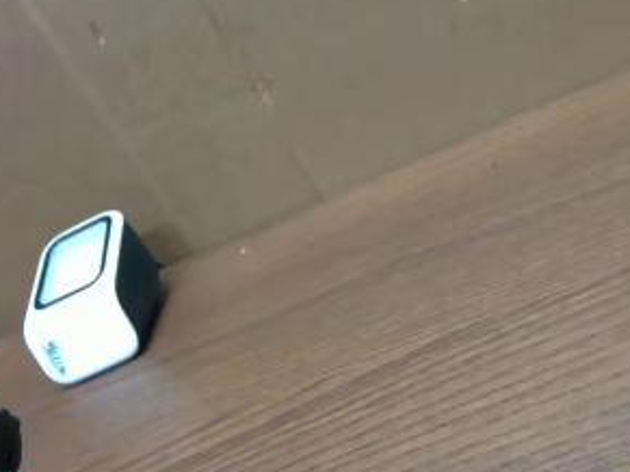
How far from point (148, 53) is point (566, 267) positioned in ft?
1.334

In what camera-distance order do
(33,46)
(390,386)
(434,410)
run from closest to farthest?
1. (434,410)
2. (390,386)
3. (33,46)

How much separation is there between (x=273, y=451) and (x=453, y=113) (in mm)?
338

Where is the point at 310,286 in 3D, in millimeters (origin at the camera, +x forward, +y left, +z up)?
(546, 2, -38)

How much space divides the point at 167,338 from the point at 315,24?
0.952 feet

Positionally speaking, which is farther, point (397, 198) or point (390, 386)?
point (397, 198)

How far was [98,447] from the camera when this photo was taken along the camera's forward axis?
51.6cm

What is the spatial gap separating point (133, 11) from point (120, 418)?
1.088 ft

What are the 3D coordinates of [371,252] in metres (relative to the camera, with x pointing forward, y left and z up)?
(0.542, -0.045, -0.012)

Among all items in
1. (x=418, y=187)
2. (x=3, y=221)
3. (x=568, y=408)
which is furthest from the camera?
(x=3, y=221)

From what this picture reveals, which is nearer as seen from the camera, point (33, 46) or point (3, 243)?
point (33, 46)

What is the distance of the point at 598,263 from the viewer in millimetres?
393

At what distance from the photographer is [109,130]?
669 mm

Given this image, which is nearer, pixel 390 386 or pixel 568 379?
pixel 568 379

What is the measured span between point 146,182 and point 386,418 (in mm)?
397

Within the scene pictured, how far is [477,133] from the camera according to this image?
2.026 ft

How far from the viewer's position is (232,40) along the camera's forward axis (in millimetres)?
605

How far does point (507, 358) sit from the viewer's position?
371 mm

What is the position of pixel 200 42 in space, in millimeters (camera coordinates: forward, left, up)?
(610, 98, 169)

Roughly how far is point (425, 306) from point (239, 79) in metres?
0.289

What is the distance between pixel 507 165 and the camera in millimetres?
544

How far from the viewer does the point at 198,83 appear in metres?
0.631

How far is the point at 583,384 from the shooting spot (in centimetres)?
32.9
